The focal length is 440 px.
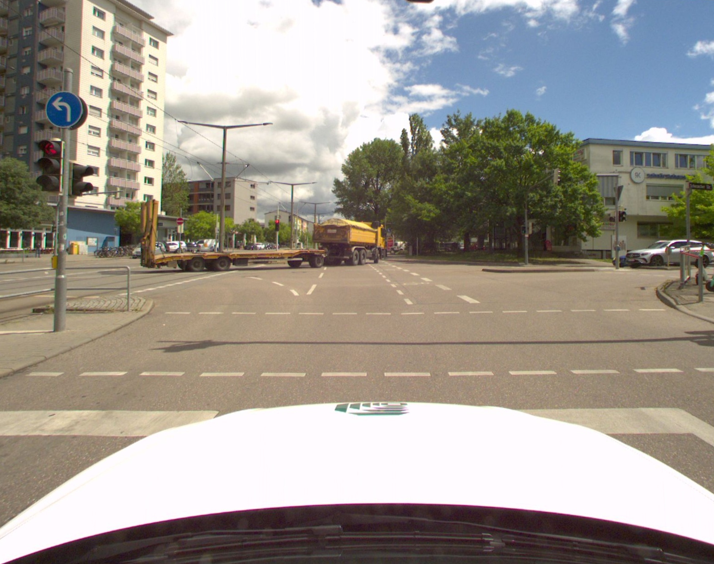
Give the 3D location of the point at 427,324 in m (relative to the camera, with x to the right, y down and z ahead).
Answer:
(1.25, 0.72, 7.94)

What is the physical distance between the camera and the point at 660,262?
24.5 m

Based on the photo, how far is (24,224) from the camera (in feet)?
136

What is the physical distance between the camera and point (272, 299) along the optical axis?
11357 mm

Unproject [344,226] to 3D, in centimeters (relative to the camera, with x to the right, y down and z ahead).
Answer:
(-75, -353, 2792)

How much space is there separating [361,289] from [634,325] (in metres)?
7.67

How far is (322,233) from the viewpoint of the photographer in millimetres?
28646

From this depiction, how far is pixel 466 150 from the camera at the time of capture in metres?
37.3

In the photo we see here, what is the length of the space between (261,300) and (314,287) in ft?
10.3

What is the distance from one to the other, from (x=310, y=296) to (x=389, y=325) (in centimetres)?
444

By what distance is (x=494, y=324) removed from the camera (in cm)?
768

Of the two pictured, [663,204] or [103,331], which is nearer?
[103,331]

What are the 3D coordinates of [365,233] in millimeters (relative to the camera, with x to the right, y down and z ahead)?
(605, -3390, 30600)

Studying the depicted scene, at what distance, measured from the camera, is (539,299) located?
1062cm

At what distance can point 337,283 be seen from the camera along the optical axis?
1597cm

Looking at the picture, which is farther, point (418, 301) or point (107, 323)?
point (418, 301)

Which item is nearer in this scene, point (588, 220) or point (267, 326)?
point (267, 326)

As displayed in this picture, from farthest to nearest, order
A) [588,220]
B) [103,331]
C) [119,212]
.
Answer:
[119,212] > [588,220] > [103,331]

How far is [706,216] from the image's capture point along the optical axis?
35.2 metres

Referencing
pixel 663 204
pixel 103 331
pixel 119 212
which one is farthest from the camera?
pixel 119 212

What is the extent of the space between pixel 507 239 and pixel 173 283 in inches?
2171

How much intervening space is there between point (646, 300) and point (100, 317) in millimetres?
11733

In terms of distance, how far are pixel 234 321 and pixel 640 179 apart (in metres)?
42.2
